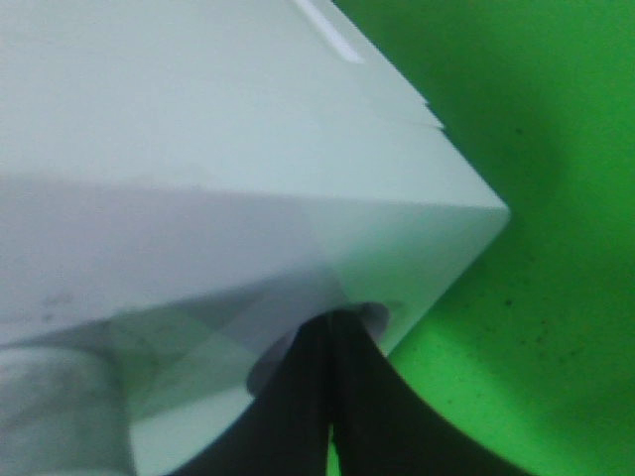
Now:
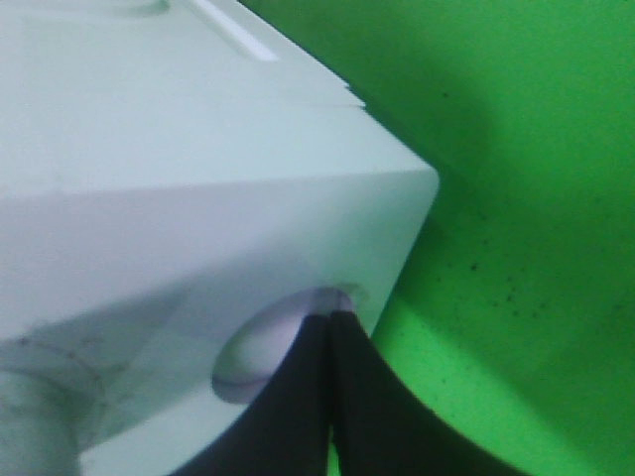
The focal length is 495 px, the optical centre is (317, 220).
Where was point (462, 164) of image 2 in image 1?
[519, 201]
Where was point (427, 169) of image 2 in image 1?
[501, 208]
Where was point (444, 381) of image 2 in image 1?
[450, 401]
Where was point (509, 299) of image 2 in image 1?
[538, 341]
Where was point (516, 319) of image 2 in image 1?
[541, 361]
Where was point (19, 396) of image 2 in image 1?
[91, 377]
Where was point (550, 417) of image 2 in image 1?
[554, 458]
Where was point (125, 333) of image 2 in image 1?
[195, 325]
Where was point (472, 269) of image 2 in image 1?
[506, 303]
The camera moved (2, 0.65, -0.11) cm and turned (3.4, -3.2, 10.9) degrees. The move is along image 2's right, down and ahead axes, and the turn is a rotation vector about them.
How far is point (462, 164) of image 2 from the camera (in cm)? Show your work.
Match in image 1: (519, 201)
Lens distortion: small
Without the rotation = (519, 201) rotated by (-3.4, 3.2, -10.9) degrees = (547, 189)
Parallax in x = 547 - 462 = 85 px
Pixels from centre = 547 - 317 = 230 px
Depth = (focal length × move right - pixels from centre × move ahead) / parallax = (495 × 2 - 230 × (-0.11)) / 85 = (990 - (-25.3)) / 85 = 1015.3 / 85 = 11.9 cm
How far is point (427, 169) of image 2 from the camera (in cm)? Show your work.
Match in image 1: (501, 208)
Lens distortion: small
Without the rotation = (501, 208) rotated by (-3.4, 3.2, -10.9) degrees = (530, 199)
Parallax in x = 530 - 427 = 103 px
Pixels from centre = 530 - 317 = 213 px
Depth = (focal length × move right - pixels from centre × move ahead) / parallax = (495 × 2 - 213 × (-0.11)) / 103 = (990 - (-23.43)) / 103 = 1013.43 / 103 = 9.8 cm
